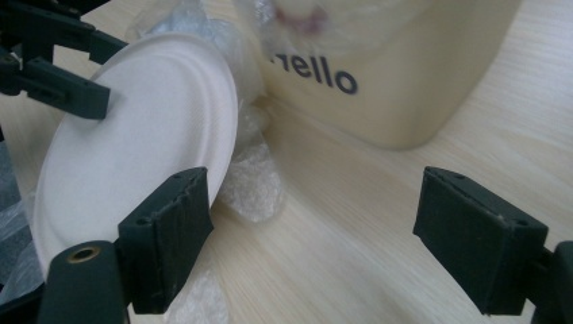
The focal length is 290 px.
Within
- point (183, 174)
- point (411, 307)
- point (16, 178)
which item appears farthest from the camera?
point (16, 178)

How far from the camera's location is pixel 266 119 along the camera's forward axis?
0.222 meters

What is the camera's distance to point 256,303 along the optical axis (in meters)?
0.148

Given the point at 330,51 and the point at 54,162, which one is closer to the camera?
the point at 330,51

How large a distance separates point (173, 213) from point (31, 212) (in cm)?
21.3

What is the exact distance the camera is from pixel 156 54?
188mm

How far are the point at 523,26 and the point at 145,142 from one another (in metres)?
0.285

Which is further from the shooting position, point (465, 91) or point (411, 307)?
point (465, 91)

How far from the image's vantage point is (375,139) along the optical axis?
0.182 metres

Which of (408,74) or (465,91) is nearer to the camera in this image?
(408,74)

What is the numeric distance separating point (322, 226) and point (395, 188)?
1.87 inches

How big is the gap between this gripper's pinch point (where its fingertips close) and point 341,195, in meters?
0.066

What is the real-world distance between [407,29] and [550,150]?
0.397 feet

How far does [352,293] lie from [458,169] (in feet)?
0.306

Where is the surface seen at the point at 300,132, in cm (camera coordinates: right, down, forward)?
(1.0, -2.0, 20.8)

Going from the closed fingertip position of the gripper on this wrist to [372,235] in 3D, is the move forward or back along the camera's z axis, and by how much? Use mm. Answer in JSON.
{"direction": "forward", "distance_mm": 43}

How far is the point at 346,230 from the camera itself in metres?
0.160

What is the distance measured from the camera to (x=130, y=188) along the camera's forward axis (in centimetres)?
15.6

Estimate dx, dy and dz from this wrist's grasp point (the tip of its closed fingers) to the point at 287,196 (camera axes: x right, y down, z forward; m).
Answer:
(-0.008, 0.015, 0.068)

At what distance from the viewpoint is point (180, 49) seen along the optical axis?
0.186 m

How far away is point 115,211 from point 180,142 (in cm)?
4.9

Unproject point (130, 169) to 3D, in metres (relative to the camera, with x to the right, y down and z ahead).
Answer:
(-0.086, 0.004, 0.162)

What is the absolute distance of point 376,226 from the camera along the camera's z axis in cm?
15.8

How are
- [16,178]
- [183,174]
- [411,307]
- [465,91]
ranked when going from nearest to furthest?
[183,174] → [411,307] → [465,91] → [16,178]

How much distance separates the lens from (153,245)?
0.209 ft

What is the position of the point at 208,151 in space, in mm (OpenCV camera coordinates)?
(-40, -5, 153)

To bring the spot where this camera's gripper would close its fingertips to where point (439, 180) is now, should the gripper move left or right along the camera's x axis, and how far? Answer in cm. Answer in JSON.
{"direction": "right", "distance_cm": 3.6}
